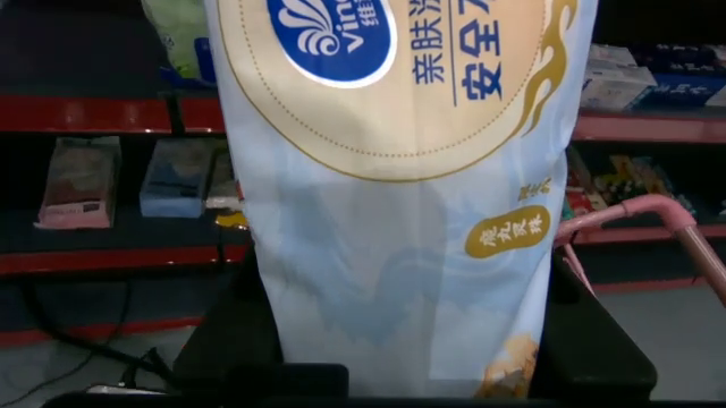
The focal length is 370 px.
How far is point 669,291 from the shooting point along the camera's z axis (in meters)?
1.48

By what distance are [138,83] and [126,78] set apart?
16 mm

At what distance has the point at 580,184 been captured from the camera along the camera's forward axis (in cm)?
99.5

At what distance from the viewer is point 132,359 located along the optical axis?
1.08 m

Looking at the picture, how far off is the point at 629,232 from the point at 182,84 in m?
1.08

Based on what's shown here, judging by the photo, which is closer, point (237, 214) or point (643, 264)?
point (237, 214)

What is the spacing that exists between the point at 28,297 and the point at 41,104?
87.6cm

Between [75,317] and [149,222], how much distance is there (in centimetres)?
52.0

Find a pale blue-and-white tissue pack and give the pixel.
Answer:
[397, 169]

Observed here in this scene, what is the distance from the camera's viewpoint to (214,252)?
78.6 cm

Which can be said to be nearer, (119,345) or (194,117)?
(194,117)

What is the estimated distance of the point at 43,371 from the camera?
105.7 centimetres

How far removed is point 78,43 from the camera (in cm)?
44.8

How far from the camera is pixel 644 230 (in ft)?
3.27

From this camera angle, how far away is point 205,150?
82.6 centimetres

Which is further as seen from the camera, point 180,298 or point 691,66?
point 180,298

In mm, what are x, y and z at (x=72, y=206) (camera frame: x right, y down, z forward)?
(-555, -2, 729)

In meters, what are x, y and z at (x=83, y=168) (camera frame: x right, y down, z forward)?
(-0.561, -0.081, 0.765)
